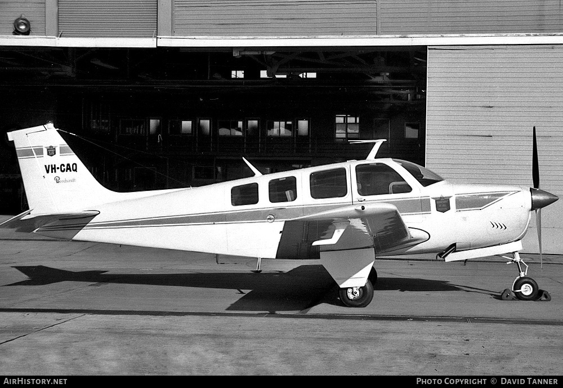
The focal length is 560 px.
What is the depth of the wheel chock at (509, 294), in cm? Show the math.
Opposite edges: (500, 296), (515, 296)
Physical size ≈ 25.9 cm
Size in pixels = 515 - 500 = 15 px
Distance = focal length · physical size / size in pixels = 560 · 25.9 / 15 = 966.9 cm
